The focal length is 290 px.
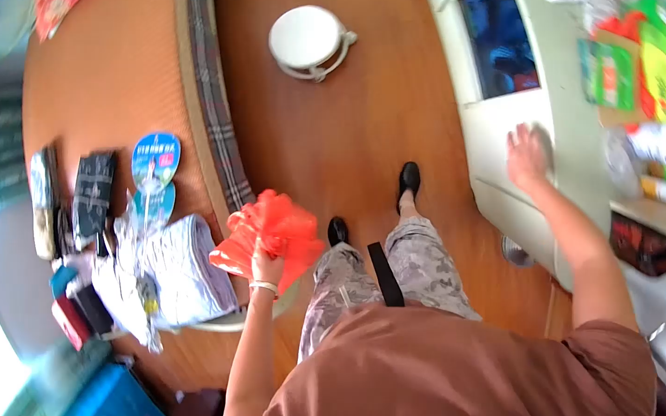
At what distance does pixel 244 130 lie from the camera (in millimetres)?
1338

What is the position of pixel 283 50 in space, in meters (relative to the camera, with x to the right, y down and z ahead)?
(-0.201, -0.590, 0.943)

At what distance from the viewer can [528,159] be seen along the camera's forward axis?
44.8cm

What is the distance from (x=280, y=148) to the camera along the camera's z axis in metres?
1.273

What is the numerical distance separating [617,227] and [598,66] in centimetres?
40.3

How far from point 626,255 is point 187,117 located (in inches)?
50.57

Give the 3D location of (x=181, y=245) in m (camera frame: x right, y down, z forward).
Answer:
(-0.436, 0.099, 0.728)

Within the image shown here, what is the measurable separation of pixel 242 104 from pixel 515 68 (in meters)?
1.199

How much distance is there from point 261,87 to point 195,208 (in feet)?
2.303

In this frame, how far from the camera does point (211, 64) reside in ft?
3.010

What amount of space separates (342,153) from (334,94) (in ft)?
0.846

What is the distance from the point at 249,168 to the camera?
54.15 inches

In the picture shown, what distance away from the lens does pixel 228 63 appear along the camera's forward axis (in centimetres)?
127.3

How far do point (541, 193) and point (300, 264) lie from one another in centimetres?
50.4

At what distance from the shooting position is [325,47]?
911 mm

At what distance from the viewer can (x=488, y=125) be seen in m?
0.823

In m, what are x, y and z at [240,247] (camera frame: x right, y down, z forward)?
(-0.210, 0.086, 0.617)

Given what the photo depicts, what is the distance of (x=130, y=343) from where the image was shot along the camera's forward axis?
1755mm
